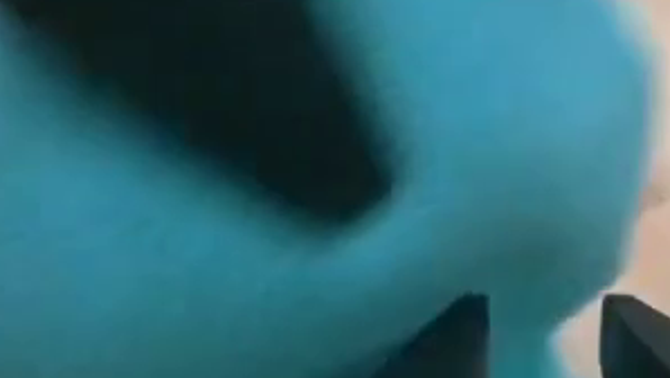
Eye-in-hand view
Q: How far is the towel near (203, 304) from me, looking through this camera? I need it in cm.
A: 9.1 centimeters
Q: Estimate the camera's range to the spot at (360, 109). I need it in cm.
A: 8.3 centimeters
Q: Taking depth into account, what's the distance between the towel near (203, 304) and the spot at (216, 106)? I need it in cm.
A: 2.5 centimeters
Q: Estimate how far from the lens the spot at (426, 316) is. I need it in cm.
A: 9.7 centimeters
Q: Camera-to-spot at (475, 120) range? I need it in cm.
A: 9.5 centimeters
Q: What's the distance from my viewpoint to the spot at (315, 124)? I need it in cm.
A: 8.3 centimeters
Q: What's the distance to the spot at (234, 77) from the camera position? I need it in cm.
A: 8.0 centimeters
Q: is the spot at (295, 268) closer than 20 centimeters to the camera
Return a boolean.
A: true
